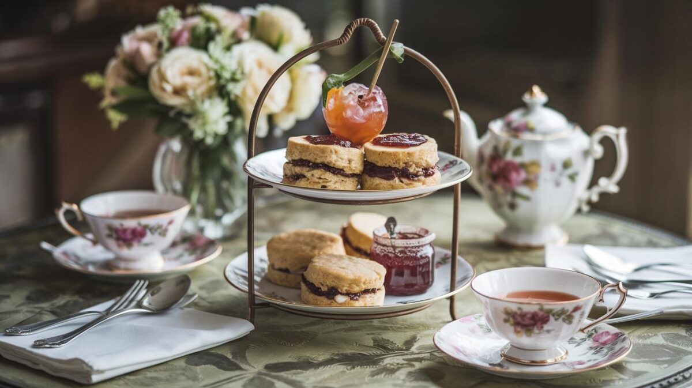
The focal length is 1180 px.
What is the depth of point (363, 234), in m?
1.218
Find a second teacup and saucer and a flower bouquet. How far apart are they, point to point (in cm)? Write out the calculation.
Second teacup and saucer: pixel (535, 325), depth: about 98.8 cm
Flower bouquet: pixel (210, 95), depth: about 134.2 cm
Gap in the image plane: about 38.4 cm
Depth gap = 134.2 - 98.8 = 35.4 cm
Straight-line distance = sqrt(gap in the image plane^2 + depth gap^2) = sqrt(38.4^2 + 35.4^2) = 52.2 cm
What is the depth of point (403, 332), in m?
1.103
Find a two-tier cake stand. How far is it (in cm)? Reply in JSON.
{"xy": [345, 198], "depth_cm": 105.4}
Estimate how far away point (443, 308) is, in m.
1.171
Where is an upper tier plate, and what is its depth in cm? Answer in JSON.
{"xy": [276, 173], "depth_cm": 112.8}
